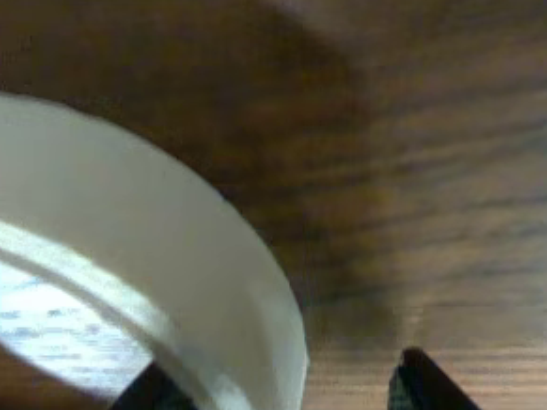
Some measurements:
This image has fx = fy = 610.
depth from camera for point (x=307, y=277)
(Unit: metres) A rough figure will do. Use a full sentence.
Looking through the camera, point (x=307, y=277) is about 0.10 m away.
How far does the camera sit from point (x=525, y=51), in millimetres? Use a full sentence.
Point (x=525, y=51) appears at a camera distance of 71 mm.
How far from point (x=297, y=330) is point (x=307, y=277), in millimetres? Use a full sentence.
From point (x=307, y=277) to point (x=297, y=330) it is 8 mm.
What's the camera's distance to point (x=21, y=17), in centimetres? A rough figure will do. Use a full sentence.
Relative to the camera, point (x=21, y=17) sits at a depth of 8 cm.
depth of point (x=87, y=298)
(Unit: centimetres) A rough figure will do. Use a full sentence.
The camera sees point (x=87, y=298) at a depth of 7 cm.
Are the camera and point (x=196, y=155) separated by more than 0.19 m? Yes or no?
no
